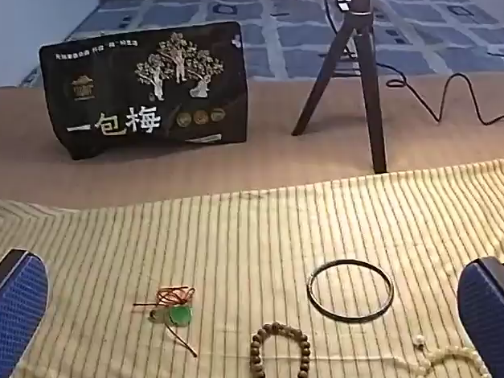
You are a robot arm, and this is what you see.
Width of the black snack bag please. (in inches) A rough figure will do. Leave out the unit.
Answer:
5
Any idea how far the tripod at pixel (359, 14) is from the black snack bag at pixel (141, 86)? (in inches) A rough figure will do. Leave out the unit.
Answer:
10
What would the black snack bag measure tip to tip? (in inches) A rough figure will do. Leave out the unit.
Answer:
9
